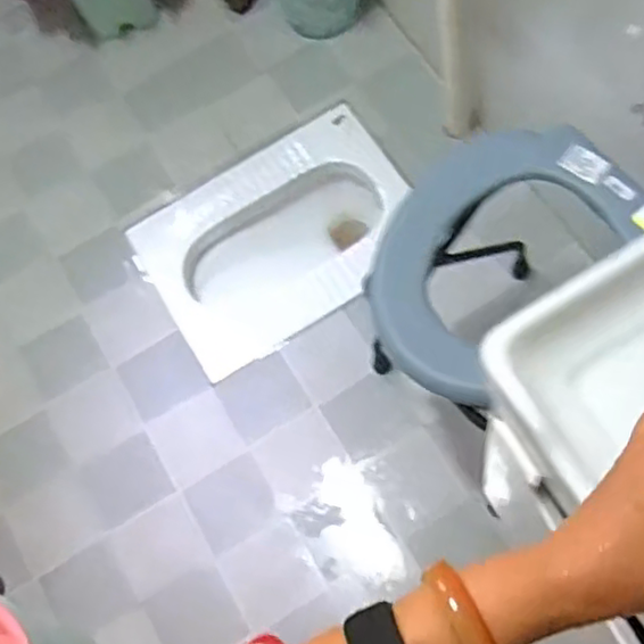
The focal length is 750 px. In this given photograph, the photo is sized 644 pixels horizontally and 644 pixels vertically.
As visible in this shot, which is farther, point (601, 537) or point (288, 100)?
point (288, 100)

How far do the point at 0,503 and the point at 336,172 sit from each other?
0.987m

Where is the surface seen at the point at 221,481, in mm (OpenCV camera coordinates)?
(-194, 311, 1435)

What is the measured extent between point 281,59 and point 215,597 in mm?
1226

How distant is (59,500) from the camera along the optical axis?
1.451 m

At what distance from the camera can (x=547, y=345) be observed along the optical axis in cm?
57.2

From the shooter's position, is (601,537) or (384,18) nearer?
(601,537)

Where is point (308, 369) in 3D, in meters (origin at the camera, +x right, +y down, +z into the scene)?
(-0.025, 0.096, 1.475)

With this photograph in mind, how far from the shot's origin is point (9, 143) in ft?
6.149

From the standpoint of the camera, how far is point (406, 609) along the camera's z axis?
0.310 m

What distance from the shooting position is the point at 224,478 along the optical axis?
1436mm

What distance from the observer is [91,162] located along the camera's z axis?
5.981ft

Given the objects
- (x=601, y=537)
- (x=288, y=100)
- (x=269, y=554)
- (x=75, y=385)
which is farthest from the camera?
(x=288, y=100)

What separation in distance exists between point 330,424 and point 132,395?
410 mm

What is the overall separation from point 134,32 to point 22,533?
1206mm

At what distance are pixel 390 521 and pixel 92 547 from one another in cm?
57.2

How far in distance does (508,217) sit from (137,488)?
917 millimetres

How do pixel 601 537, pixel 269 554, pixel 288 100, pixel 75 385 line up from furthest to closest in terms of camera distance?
pixel 288 100, pixel 75 385, pixel 269 554, pixel 601 537

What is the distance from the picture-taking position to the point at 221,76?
185.0 cm

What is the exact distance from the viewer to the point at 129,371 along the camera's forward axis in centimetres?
155.8

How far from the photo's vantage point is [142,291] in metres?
1.664

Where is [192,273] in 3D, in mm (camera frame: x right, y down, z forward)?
(-279, -100, 1678)

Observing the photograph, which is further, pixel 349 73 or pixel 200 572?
pixel 349 73
